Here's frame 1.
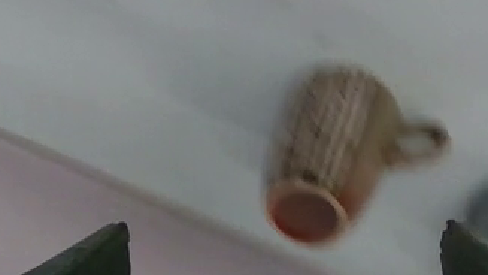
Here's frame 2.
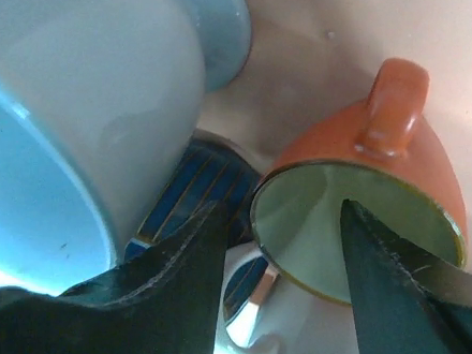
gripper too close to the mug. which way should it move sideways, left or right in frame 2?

left

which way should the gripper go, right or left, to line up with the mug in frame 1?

right

